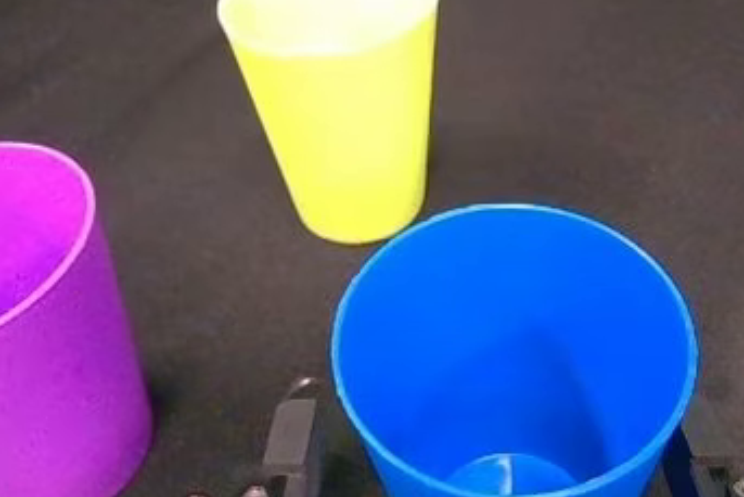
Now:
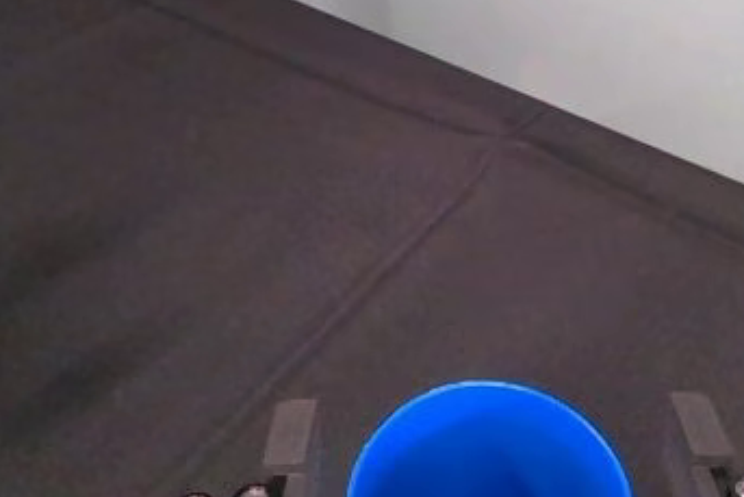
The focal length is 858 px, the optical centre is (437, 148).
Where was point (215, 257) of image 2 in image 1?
[110, 5]
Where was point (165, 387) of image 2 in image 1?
[71, 87]
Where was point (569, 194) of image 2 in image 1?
out of view
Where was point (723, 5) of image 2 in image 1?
out of view
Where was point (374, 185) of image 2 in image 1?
out of view
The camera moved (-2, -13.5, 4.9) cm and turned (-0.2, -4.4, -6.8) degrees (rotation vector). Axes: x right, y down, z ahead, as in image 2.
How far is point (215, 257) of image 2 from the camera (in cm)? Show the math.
Match in image 1: (110, 5)
Lens distortion: small
With the camera's turn undone = (110, 5) rotated by (0.2, 4.4, 6.8) degrees = (202, -27)
Disparity in y = -27 - 257 = -284 px
Pixels from centre = -27 - 148 = -175 px
Depth = (focal length * move down - pixels from centre * move ahead) / disparity = (858 * (-13.5) - (-175) * 4.9) / (-284) = (-11583 - (-857.5)) / (-284) = -10725.5 / (-284) = 37.8 cm
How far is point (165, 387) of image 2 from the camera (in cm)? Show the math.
Match in image 1: (71, 87)
Lens distortion: small
With the camera's turn undone = (71, 87) rotated by (0.2, 4.4, 6.8) degrees = (156, 48)
Disparity in y = 48 - 387 = -339 px
Pixels from centre = 48 - 148 = -100 px
Depth = (focal length * move down - pixels from centre * move ahead) / disparity = (858 * (-13.5) - (-100) * 4.9) / (-339) = (-11583 - (-490)) / (-339) = -11093 / (-339) = 32.7 cm
